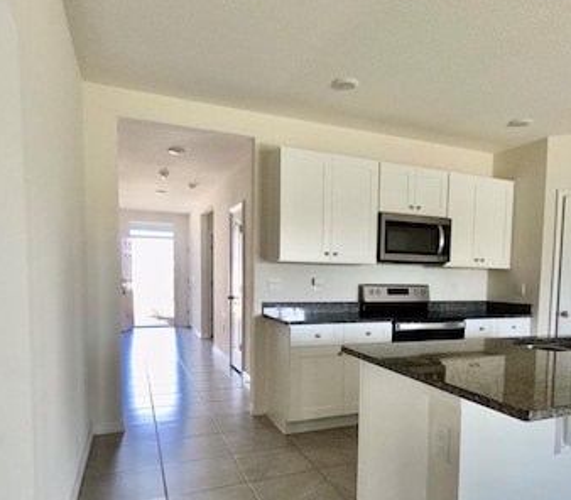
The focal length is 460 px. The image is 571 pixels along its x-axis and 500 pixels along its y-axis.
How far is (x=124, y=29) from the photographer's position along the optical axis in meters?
2.81

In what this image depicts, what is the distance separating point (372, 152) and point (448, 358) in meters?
2.88

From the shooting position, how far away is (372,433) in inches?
75.3

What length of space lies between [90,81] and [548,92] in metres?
3.22

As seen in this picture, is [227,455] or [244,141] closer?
[227,455]

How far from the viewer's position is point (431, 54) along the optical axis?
110 inches

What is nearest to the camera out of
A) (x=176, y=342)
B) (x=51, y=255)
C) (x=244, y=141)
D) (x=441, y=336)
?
(x=51, y=255)

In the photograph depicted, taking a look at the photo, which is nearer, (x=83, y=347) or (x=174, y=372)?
(x=83, y=347)

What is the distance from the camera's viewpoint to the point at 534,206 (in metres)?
4.13

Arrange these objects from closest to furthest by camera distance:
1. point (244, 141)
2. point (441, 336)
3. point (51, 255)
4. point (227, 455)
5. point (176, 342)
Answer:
point (51, 255) → point (227, 455) → point (441, 336) → point (244, 141) → point (176, 342)

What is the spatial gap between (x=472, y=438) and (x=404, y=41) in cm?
221

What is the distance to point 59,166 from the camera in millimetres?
2373

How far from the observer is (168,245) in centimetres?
1014

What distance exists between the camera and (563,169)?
399 centimetres

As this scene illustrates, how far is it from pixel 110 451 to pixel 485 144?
13.8 feet

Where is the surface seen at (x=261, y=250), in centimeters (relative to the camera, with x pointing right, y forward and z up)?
(-18, 401, -4)

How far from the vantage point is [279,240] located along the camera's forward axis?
3.67 m

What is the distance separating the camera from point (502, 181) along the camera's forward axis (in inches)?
172

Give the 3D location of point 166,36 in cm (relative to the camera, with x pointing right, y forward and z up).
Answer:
(-62, 284, 115)

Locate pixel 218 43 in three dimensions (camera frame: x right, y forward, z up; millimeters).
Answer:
(-342, 2851, 1137)

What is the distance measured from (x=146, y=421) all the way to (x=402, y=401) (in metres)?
2.70

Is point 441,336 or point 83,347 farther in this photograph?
point 441,336

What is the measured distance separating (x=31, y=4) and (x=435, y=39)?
191 centimetres
